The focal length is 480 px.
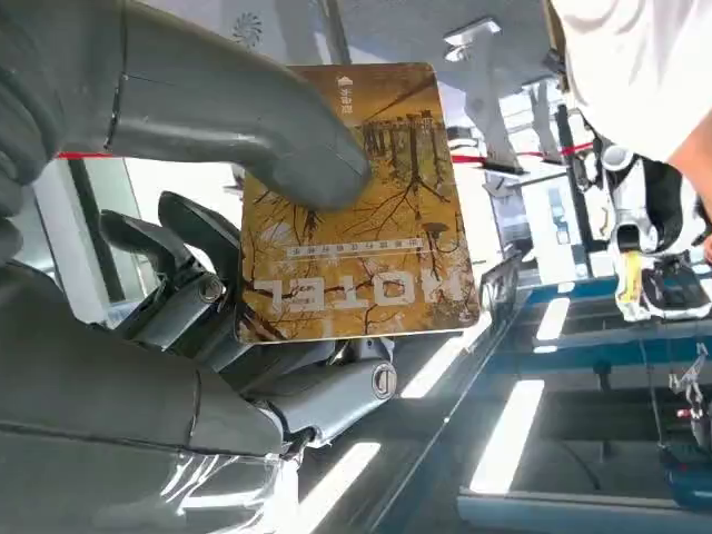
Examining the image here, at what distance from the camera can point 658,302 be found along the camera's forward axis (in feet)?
5.789

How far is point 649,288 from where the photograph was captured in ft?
5.863

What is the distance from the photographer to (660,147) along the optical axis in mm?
682

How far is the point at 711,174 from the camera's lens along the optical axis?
0.653 meters

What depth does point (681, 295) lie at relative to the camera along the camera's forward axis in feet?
5.706

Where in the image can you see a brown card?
(355,211)

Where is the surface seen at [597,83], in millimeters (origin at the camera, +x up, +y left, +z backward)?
(243, -321, -639)

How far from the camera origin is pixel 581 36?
611 mm

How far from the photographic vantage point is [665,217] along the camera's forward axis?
5.252ft

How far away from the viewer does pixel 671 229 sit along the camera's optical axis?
159.8 cm
